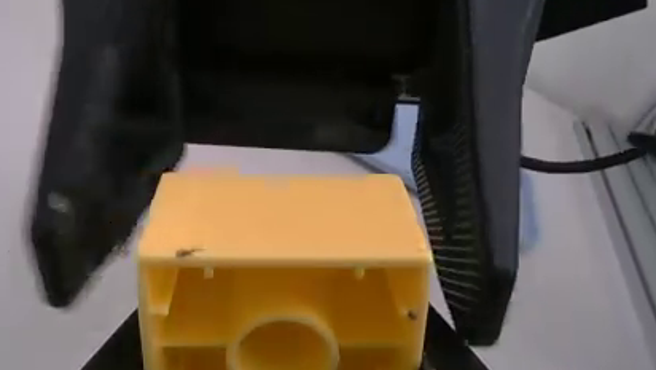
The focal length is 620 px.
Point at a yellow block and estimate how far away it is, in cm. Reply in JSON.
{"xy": [284, 219], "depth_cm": 7.5}
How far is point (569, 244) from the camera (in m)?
0.614
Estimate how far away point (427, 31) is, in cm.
13.5
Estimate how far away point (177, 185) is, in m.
0.082
